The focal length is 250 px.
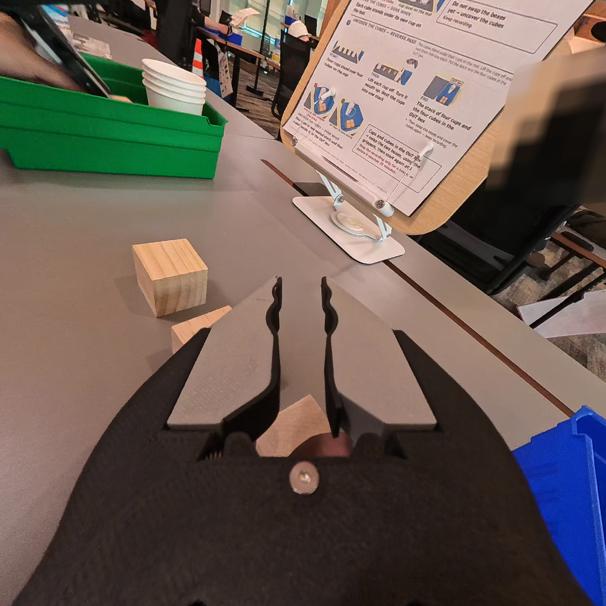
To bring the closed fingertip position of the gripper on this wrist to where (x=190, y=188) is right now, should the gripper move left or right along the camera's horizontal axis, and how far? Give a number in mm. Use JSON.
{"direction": "left", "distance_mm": 193}

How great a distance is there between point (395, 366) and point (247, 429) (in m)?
0.047

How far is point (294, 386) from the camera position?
9.72 inches

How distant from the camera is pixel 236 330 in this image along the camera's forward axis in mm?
93

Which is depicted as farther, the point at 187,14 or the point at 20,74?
the point at 187,14

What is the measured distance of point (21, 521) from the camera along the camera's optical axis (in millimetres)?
139

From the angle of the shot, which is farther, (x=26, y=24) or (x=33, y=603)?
(x=26, y=24)

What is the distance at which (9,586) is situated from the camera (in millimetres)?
125

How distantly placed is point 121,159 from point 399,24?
43.4 cm

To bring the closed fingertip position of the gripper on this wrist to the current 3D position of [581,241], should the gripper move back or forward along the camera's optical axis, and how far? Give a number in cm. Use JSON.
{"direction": "forward", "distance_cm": 140.3}

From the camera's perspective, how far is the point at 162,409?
6.6 centimetres

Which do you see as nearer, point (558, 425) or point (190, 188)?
point (558, 425)

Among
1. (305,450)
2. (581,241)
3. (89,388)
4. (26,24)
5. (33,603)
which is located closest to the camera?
(33,603)

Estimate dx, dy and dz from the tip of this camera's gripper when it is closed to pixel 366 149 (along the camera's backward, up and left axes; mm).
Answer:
(-217, 209, -93)

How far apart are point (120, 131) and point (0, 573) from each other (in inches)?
17.80

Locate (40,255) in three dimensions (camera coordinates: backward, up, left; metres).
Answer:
(-0.256, 0.048, 0.264)

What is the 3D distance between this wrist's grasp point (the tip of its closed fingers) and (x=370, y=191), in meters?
0.265

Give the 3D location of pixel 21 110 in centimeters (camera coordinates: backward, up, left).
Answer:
(-29.5, 22.4, 32.7)

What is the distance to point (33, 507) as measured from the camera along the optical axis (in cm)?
14.4

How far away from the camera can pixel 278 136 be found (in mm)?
3332

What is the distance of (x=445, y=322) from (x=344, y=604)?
432 mm

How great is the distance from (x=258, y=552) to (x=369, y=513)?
2.0 cm

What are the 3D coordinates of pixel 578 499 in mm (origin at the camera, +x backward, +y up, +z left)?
(-152, -117, -165)

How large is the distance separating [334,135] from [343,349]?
416mm

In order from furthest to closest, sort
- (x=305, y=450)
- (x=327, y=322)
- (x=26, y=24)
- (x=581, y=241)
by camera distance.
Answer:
(x=581, y=241), (x=26, y=24), (x=305, y=450), (x=327, y=322)

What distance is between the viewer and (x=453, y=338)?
0.382 meters

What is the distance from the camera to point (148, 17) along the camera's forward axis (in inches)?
161.34
